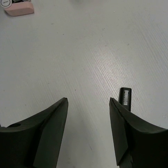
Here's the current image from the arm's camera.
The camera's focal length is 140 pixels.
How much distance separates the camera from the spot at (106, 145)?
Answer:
29.2 cm
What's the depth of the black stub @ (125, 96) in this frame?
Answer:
29.2 cm
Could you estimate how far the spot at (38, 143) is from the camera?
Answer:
7.3 cm
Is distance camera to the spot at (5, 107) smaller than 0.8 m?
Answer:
yes
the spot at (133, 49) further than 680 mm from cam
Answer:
no
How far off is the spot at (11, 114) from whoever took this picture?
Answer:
31.5 cm
